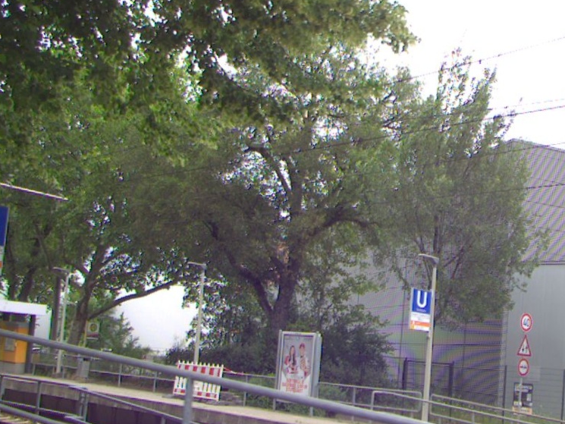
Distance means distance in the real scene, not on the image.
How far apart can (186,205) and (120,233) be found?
7758mm

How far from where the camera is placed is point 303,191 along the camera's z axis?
3052 centimetres

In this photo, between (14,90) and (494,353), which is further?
(494,353)

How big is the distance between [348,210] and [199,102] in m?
23.6

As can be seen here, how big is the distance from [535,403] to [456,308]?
26.3ft

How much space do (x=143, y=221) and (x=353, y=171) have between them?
1196 centimetres

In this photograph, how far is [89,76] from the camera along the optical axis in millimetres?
7402

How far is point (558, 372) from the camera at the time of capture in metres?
29.8

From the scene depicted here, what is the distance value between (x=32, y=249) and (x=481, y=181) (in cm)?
3269

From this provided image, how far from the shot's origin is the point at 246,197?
99.8 ft

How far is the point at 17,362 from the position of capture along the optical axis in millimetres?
31141

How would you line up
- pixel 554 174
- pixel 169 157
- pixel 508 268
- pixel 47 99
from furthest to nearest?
pixel 554 174, pixel 508 268, pixel 169 157, pixel 47 99

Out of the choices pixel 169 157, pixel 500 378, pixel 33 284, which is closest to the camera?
pixel 169 157

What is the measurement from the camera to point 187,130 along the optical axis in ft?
33.6

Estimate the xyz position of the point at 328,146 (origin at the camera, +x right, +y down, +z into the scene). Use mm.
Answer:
(1957, -2554, 31532)

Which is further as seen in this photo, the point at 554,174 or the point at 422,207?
the point at 554,174

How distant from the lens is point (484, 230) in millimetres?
23279

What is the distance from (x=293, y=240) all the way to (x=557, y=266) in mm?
11457

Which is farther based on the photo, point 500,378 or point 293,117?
point 500,378

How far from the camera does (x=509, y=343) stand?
3182cm

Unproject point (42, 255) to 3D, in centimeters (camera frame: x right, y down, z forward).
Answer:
(-1439, 271, 4838)

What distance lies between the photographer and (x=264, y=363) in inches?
1255

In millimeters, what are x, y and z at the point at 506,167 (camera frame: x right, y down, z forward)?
(7564, -1502, 24840)
